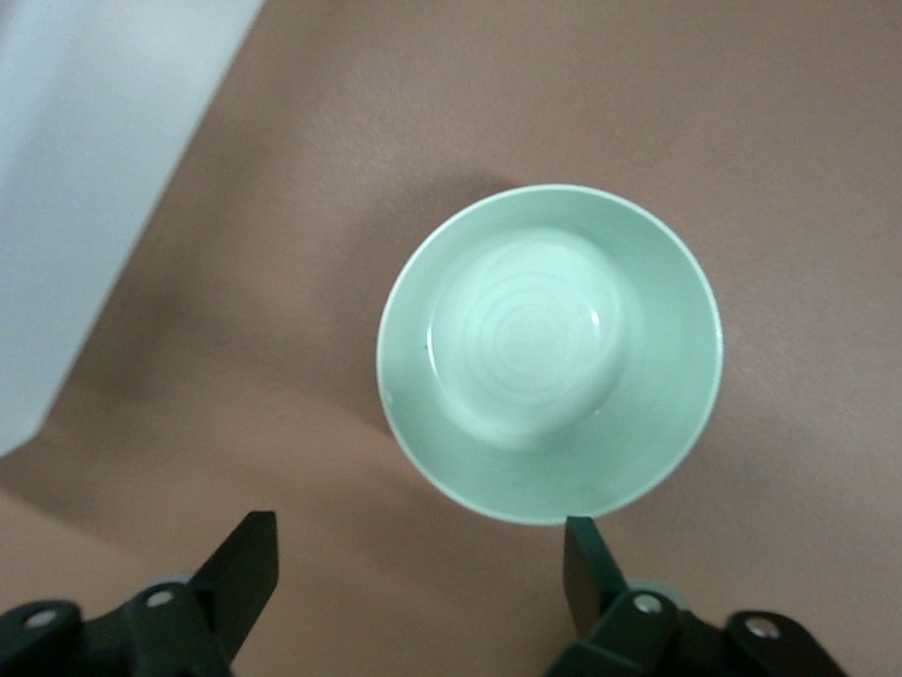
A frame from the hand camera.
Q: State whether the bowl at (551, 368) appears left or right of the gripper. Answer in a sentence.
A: For the bowl at (551, 368), it's right.
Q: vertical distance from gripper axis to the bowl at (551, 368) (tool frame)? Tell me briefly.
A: Roughly 4.6 cm up.
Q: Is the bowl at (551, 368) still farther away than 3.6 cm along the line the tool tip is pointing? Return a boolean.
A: true
